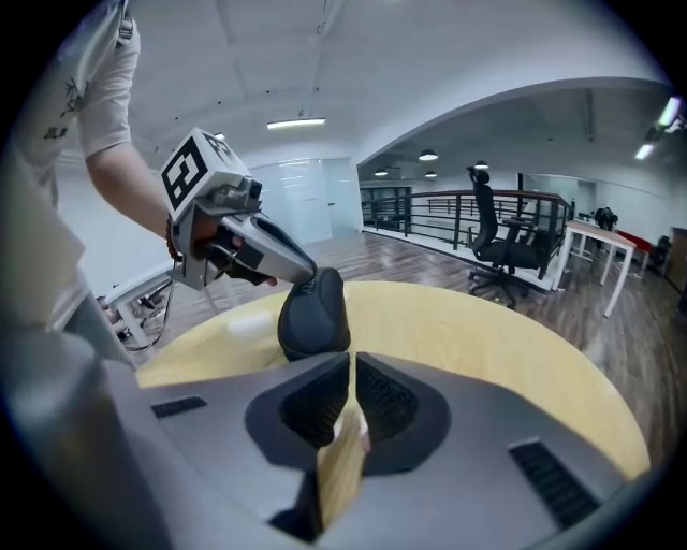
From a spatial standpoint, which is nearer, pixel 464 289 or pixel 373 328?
pixel 373 328

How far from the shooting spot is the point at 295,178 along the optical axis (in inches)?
154.57

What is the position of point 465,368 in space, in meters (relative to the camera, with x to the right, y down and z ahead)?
(0.111, 0.093, 0.121)

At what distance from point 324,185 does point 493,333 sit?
4.87 m

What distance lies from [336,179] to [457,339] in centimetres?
496.3

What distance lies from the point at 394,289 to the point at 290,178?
4711mm

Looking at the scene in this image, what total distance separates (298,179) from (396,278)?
3.85 meters

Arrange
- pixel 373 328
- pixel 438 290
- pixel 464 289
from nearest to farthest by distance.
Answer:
pixel 373 328 < pixel 438 290 < pixel 464 289

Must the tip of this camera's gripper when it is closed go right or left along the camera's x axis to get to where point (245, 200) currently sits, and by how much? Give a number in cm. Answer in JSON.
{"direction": "left", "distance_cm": 9.8}

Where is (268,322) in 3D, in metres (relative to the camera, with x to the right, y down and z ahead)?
(-0.125, 0.080, 0.231)

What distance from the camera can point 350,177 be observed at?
4376mm

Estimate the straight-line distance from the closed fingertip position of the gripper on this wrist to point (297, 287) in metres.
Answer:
0.09

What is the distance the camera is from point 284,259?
0.15 metres

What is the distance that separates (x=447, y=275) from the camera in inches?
68.76

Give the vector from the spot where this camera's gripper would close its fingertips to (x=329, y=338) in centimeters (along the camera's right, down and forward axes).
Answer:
(-0.9, 0.0, 1.5)

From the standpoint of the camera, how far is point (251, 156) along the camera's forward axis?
3284mm

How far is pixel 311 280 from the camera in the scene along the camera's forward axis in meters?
0.17

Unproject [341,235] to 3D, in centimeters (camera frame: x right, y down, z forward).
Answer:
(-21.7, -108.3, 482.0)

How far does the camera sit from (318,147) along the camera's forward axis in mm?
3756

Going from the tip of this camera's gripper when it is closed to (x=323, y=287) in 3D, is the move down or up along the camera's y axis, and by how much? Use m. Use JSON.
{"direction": "up", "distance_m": 0.037}

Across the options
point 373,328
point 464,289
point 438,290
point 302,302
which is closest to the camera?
point 302,302

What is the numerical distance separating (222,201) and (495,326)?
0.32 meters

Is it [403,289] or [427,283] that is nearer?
[403,289]

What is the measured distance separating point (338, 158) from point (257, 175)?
2.28 metres

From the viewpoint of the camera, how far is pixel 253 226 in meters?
0.14

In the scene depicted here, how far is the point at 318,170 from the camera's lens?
13.244 ft

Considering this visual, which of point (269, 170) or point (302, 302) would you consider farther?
point (269, 170)
